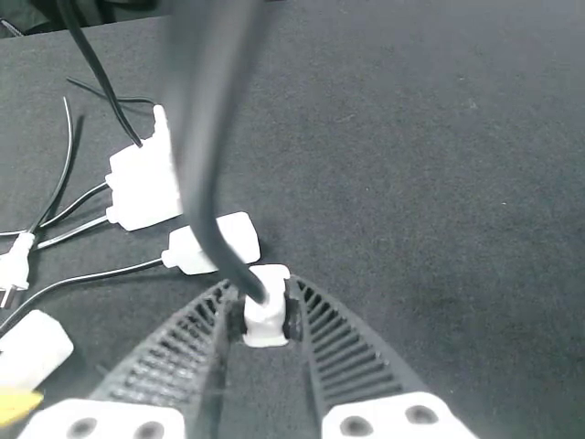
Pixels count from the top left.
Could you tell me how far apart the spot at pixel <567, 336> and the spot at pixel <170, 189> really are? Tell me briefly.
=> approx 9.2 inches
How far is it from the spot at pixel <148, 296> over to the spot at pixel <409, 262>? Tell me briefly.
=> About 6.0 inches apart.
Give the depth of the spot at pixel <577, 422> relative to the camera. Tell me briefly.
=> Looks like 7.4 inches.
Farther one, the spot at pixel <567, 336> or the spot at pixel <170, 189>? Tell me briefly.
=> That's the spot at pixel <170, 189>.
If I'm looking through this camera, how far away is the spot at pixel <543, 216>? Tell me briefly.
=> Depth: 9.3 inches.
